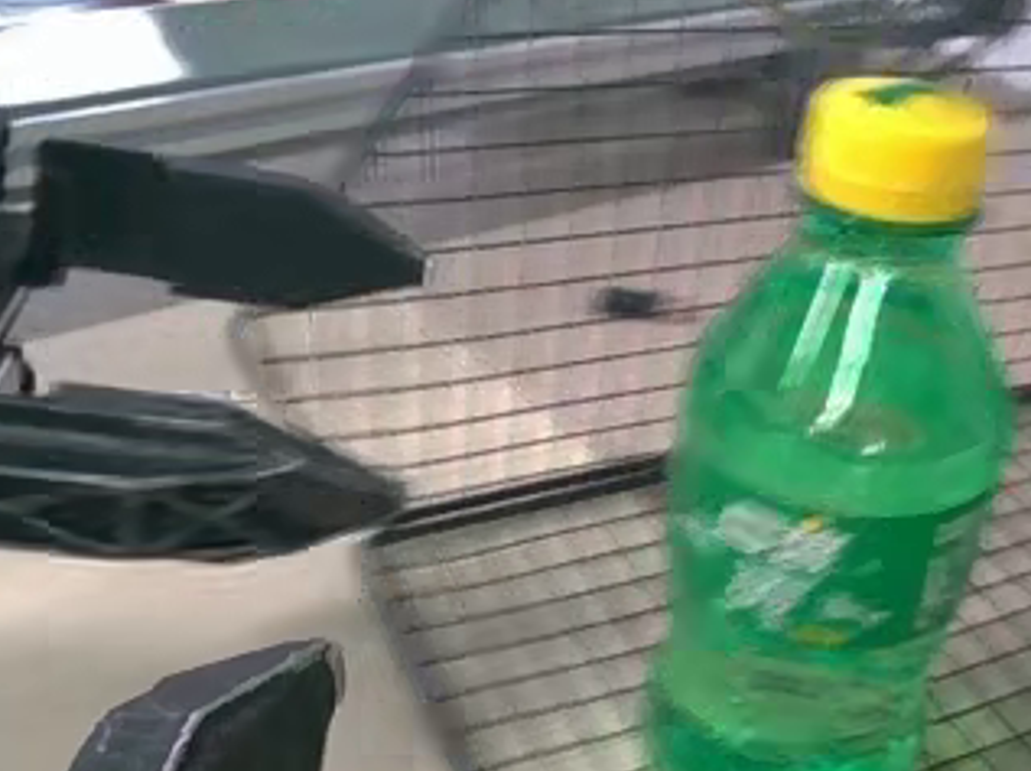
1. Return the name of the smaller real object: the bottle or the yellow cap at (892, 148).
The yellow cap
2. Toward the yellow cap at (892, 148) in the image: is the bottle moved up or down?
Up
